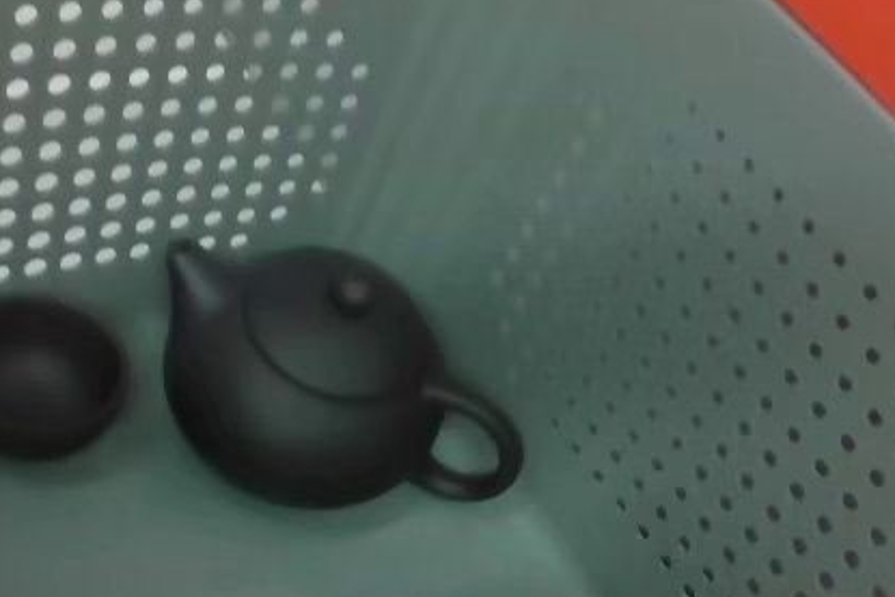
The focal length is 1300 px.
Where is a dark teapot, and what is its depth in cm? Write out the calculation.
Pixel: (309, 384)
Edges: (164, 373), (453, 382)
Apparent span = sqrt((453 - 164)**2 + (382 - 373)**2) = 289 px
Actual span ~ 8.2 cm
Depth = focal length * actual span / apparent span = 1300 * 8.2 / 289 = 36.9 cm
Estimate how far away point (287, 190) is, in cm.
38.1
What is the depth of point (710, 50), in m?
0.302
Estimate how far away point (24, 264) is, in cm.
35.1
